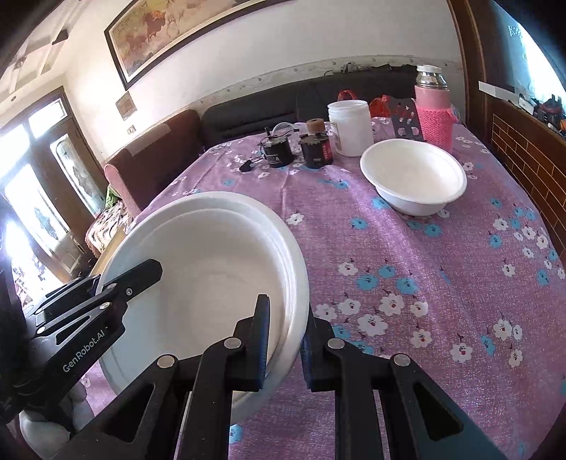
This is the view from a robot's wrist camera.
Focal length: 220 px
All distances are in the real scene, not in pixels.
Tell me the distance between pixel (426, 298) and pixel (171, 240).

approx. 23.8 cm

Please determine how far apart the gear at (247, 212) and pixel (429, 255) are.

not found

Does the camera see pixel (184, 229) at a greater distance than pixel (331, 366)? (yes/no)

yes

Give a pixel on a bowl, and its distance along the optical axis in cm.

(205, 268), 16.7 cm

